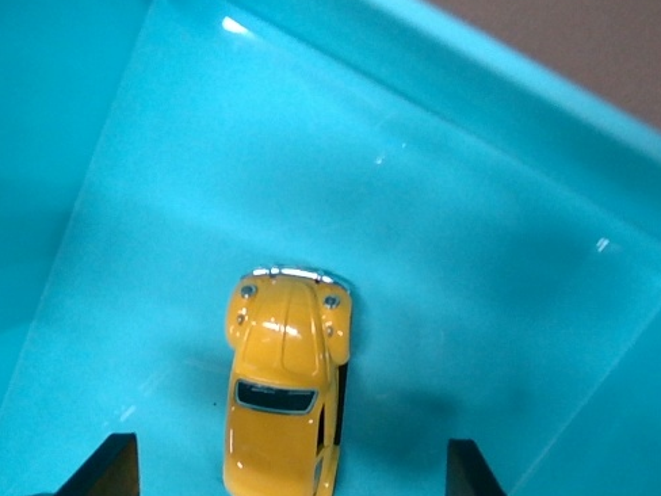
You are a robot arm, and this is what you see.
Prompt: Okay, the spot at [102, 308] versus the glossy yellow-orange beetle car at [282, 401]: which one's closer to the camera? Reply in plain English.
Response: Between the spot at [102, 308] and the glossy yellow-orange beetle car at [282, 401], the lens is nearest to the glossy yellow-orange beetle car at [282, 401].

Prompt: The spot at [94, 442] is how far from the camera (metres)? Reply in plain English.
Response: In camera coordinates, the spot at [94, 442] has a depth of 0.244m.

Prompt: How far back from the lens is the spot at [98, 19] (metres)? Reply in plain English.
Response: Relative to the camera, the spot at [98, 19] sits at a depth of 0.177m.

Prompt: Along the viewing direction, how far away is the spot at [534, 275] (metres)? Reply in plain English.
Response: Along the camera's viewing axis, the spot at [534, 275] is 0.201m out.

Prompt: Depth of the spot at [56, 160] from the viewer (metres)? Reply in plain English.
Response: From the viewpoint of this photo, the spot at [56, 160] is 0.194m away.

